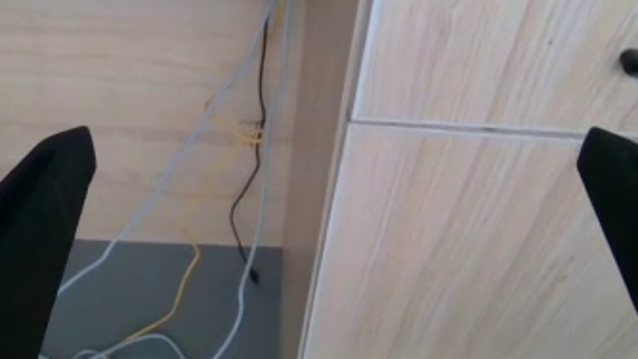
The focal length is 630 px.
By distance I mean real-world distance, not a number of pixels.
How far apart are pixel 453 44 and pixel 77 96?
80.6 cm

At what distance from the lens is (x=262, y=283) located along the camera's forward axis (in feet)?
4.173

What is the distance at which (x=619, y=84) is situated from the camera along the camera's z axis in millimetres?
425

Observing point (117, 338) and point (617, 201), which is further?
point (117, 338)

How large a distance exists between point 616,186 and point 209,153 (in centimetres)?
104.6

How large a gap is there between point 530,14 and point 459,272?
262mm

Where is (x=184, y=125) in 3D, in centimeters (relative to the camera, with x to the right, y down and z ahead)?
(-22.6, -8.9, 108.7)

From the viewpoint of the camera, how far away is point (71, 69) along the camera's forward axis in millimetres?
1006

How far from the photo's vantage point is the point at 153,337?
1.182m

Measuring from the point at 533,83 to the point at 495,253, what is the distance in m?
0.184

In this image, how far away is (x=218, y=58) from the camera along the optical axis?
98.9cm

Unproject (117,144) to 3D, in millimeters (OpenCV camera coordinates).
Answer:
(-351, -59, 1122)

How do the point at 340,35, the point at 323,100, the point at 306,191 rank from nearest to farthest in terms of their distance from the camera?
the point at 340,35 < the point at 323,100 < the point at 306,191

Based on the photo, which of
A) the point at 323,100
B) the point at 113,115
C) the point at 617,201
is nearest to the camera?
the point at 617,201

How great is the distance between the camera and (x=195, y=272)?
1.275m

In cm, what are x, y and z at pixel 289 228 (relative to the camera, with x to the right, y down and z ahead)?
(-4.4, 7.7, 99.3)

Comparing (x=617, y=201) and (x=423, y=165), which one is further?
(x=423, y=165)

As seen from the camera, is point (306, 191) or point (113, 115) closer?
point (306, 191)

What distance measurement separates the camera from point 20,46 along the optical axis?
97.5 centimetres

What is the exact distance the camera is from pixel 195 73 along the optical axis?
39.82 inches

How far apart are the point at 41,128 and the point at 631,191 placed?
111.7 cm

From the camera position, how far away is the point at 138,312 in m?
1.212

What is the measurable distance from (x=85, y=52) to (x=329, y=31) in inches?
23.07
